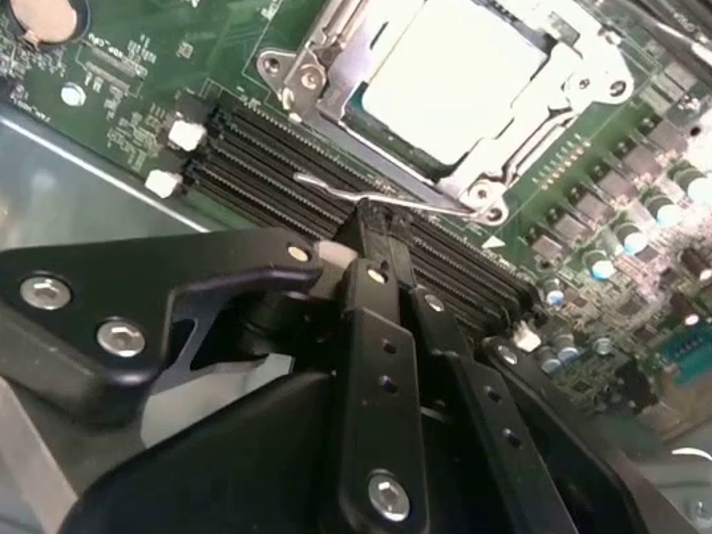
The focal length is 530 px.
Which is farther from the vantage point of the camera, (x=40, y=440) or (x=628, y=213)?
(x=628, y=213)

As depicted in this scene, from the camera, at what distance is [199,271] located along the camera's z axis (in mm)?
89

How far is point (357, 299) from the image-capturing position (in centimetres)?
10.6

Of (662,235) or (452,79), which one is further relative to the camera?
(662,235)

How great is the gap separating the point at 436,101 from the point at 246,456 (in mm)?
129

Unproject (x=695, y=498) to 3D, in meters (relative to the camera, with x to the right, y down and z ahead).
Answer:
(0.118, 0.081, 0.187)

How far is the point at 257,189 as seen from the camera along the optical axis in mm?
190

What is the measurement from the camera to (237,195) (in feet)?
0.627

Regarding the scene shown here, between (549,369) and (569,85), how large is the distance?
123 mm

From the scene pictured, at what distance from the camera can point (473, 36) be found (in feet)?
0.501

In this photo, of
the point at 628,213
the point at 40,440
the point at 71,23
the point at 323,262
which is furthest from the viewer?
the point at 628,213

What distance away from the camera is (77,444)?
2.52 inches

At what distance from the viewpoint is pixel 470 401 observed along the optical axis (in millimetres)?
90

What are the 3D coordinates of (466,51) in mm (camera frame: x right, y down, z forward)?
(32, -63, 155)

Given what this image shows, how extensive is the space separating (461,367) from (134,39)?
0.469 ft

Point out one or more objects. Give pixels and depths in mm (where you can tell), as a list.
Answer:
- thin wire lever (379, 197)
- cpu cover (577, 61): 158 mm

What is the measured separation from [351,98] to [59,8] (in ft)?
0.302

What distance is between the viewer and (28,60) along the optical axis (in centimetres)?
16.8
